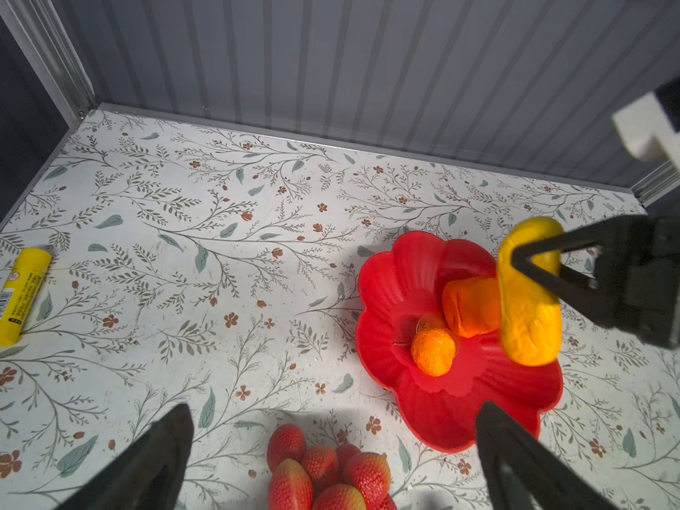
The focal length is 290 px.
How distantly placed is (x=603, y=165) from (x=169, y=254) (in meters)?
0.88

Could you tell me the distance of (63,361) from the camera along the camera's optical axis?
28.4cm

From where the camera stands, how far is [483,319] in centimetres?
34.0

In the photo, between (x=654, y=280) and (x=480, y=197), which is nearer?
(x=654, y=280)

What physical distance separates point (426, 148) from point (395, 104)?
4.69 inches

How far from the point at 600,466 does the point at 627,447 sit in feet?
0.18

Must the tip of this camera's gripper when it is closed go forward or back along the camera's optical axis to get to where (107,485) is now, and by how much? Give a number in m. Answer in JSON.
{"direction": "back", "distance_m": 0.032}

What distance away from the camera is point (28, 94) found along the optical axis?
0.42 meters

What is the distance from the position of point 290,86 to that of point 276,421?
0.48 meters

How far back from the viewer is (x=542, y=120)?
1.844 ft

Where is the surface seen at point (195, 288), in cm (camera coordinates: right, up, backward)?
(-17.9, -3.9, -35.0)

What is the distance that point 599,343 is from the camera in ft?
1.41

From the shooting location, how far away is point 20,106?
40.5 centimetres

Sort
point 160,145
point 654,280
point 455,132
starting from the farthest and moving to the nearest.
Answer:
point 455,132 → point 160,145 → point 654,280

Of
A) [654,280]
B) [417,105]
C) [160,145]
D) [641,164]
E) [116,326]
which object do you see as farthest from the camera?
[641,164]

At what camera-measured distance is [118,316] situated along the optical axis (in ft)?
1.03

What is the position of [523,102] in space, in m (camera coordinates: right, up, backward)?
(0.335, 0.261, -0.532)

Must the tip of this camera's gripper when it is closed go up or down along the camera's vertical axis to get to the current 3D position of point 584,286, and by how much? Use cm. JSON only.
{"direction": "up", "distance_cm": 2.7}

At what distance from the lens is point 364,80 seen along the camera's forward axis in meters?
0.50

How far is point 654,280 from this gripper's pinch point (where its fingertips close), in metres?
0.20

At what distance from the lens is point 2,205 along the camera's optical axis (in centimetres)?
39.0

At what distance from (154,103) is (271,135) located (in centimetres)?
22.3

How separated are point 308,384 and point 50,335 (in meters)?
0.28

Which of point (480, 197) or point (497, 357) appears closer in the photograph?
point (497, 357)

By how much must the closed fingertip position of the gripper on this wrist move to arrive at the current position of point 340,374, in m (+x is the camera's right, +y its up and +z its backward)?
(0.003, -0.079, -0.239)

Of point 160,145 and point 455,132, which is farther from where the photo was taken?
point 455,132

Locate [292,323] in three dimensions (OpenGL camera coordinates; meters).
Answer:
(-0.059, -0.079, -0.352)
